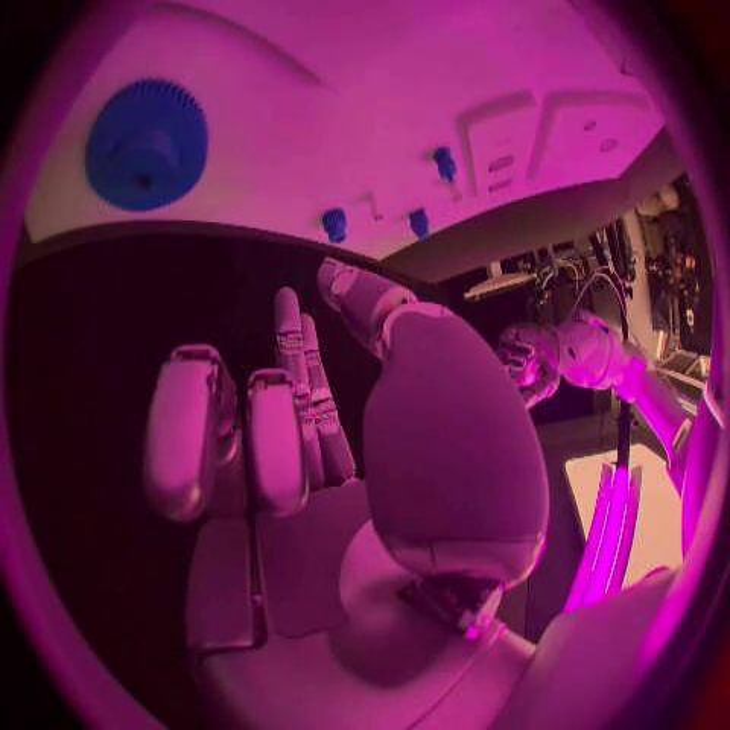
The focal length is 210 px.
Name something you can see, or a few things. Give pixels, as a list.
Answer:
- blue gear (146,145)

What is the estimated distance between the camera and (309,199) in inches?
5.38

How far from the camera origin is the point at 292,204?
0.135m

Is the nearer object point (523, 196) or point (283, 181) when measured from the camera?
point (283, 181)

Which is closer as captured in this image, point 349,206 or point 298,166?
point 298,166

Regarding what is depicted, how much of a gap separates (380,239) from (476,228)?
16.2 centimetres

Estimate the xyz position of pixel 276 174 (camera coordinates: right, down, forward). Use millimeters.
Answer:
(-53, -96, 101)

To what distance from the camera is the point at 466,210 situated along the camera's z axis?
0.204m

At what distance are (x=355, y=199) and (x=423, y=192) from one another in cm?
6.6

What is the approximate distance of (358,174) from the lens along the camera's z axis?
4.88 inches

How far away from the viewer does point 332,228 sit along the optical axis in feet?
0.538

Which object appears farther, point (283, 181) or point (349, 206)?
point (349, 206)

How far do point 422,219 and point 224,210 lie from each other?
0.185 meters

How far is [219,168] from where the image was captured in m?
0.077

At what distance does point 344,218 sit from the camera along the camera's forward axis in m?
0.163

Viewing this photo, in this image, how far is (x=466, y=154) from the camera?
11.3cm

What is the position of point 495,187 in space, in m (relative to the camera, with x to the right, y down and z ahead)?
(0.134, -0.141, 0.148)

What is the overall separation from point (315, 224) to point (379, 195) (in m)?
0.062
